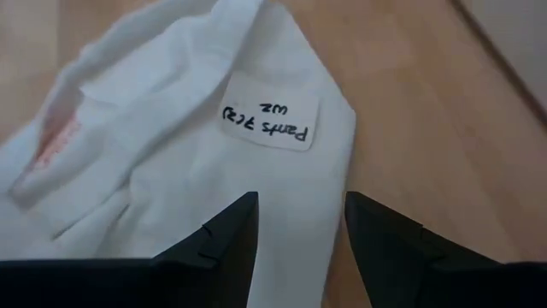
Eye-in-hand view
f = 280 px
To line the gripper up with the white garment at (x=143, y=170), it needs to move 8.0 cm to the left.
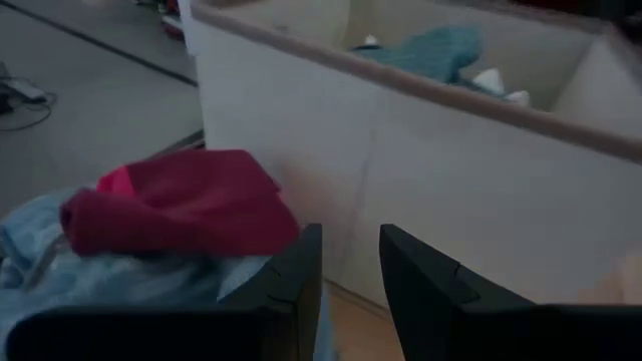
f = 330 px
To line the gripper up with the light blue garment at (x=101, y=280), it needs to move 12.1 cm to the left.
